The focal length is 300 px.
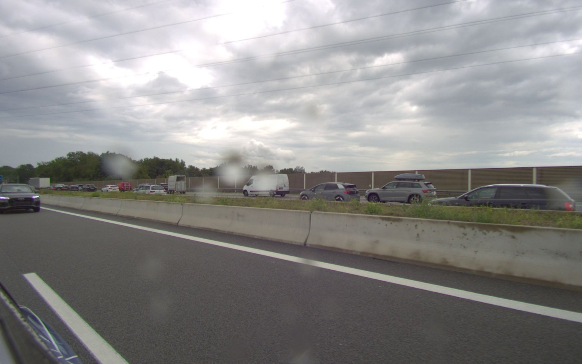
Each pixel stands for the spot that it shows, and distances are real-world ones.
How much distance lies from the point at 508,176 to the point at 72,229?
32.9 metres

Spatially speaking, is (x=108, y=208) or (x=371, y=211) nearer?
(x=371, y=211)

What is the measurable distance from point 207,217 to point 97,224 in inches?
211

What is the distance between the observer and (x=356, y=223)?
649 cm

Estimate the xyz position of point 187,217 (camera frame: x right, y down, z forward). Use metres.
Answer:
(-3.59, 1.28, 10.95)

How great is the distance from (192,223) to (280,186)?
22.1 m

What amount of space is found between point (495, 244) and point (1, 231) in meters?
14.2

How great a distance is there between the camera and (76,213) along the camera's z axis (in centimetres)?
1721

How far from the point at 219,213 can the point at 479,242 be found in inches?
281

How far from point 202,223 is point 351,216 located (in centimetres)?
566

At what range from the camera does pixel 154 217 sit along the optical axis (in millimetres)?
12495

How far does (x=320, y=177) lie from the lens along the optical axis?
1596 inches

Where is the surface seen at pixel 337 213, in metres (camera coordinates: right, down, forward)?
(1.22, 0.76, 7.22)

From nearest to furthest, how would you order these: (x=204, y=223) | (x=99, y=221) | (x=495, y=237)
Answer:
(x=495, y=237) → (x=204, y=223) → (x=99, y=221)

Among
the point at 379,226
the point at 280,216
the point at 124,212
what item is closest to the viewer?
the point at 379,226

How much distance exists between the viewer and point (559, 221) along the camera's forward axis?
5.78 m

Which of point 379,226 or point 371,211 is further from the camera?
point 371,211

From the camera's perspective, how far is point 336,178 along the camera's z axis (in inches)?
1537

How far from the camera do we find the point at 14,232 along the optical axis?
9.87m

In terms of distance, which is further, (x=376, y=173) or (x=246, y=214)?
(x=376, y=173)

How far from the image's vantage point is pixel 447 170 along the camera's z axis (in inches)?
1220

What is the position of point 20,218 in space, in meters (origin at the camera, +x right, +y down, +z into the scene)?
(-13.17, 1.78, 14.95)

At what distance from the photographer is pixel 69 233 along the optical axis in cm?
978
